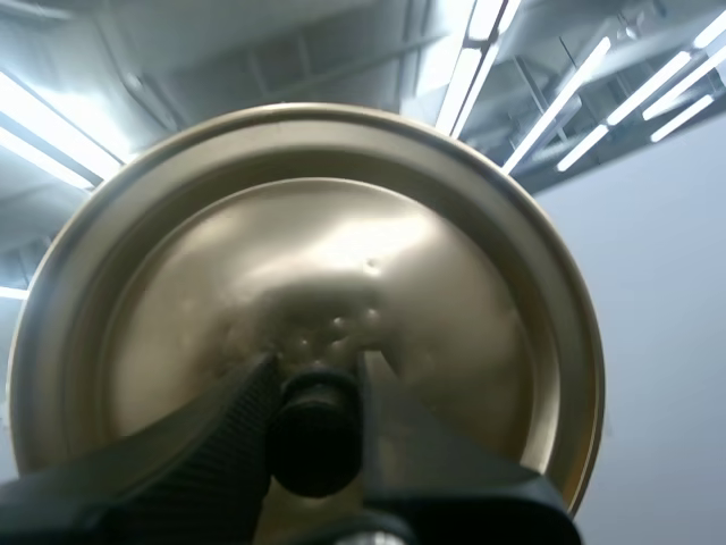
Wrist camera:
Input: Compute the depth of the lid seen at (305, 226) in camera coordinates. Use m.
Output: about 0.142m
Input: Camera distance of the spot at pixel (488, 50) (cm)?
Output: about 222.4cm
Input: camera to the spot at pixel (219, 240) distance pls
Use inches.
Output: about 5.5in
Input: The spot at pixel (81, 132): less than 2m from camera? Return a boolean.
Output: true
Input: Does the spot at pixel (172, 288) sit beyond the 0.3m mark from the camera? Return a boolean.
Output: false
